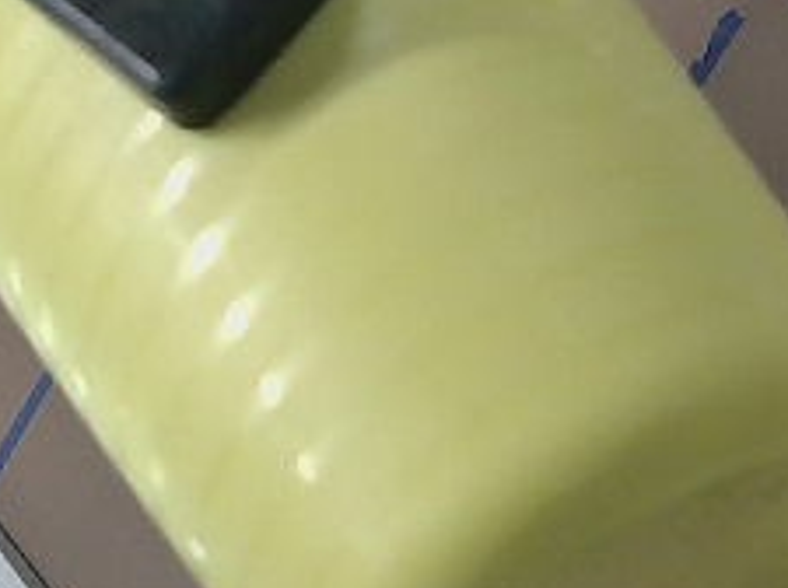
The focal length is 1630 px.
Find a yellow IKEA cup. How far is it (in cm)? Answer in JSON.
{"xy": [460, 351], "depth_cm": 14.8}
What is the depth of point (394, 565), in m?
0.148
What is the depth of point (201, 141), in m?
0.163
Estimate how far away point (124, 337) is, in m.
0.171
